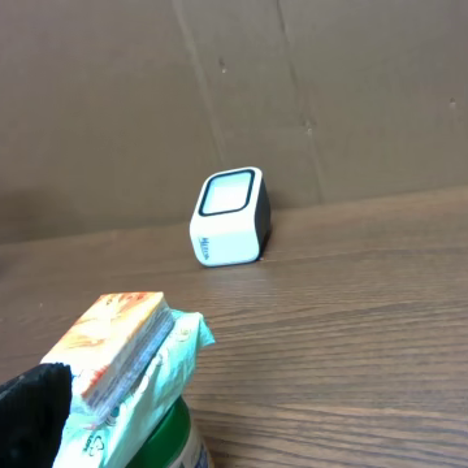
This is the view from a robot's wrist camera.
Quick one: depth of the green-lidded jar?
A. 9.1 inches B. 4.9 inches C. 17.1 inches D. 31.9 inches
A
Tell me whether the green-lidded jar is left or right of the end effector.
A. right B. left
B
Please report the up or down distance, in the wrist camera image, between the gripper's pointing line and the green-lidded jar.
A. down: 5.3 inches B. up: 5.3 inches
A
